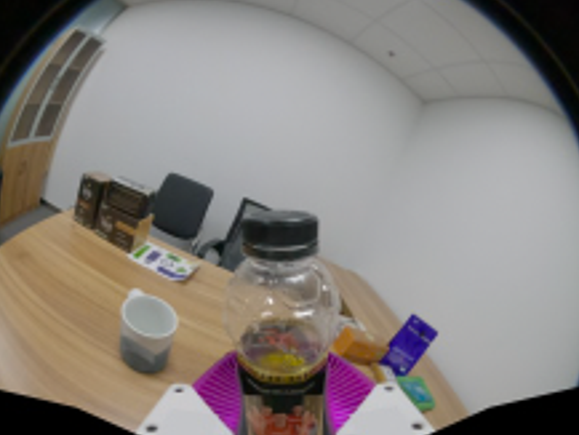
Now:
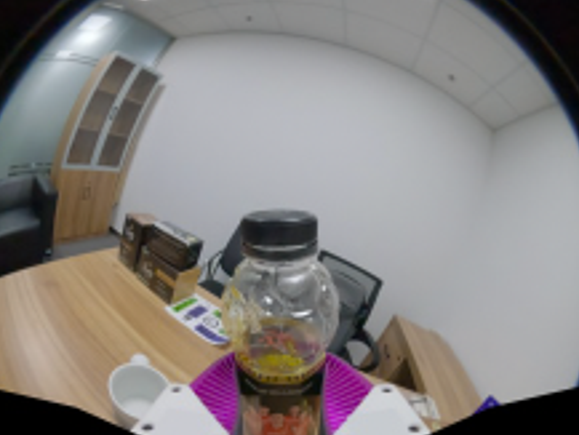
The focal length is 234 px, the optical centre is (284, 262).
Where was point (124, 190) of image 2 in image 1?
[54, 158]
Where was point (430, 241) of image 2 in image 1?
[346, 191]
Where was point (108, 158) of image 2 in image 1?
[43, 128]
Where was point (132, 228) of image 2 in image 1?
[89, 186]
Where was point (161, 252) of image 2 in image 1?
[121, 204]
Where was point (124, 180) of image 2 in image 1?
[54, 147]
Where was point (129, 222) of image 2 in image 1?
[86, 182]
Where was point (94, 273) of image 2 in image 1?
[58, 236]
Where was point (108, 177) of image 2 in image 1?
[41, 147]
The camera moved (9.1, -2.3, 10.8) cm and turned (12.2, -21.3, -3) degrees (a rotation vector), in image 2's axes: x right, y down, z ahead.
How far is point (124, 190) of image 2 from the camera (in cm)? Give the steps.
Match in image 1: (54, 158)
Lens distortion: too large to triangulate
Estimated depth ≈ 207.4 cm
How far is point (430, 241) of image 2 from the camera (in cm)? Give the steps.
Match in image 1: (346, 191)
Lens distortion: too large to triangulate
Estimated depth ≈ 143.8 cm
